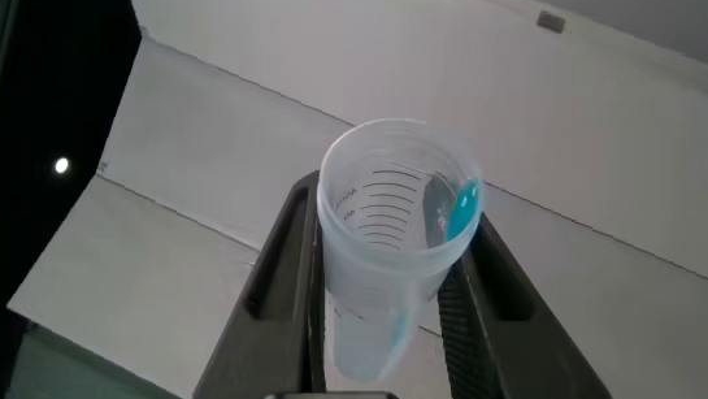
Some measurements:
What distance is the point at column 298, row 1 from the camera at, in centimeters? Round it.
88cm.
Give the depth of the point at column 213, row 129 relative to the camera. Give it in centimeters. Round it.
117cm.
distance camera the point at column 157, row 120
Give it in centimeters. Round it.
118cm.
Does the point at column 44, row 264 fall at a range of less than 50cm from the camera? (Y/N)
N.
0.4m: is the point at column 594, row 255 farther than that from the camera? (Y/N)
Y.
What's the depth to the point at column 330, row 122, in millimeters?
1130mm.
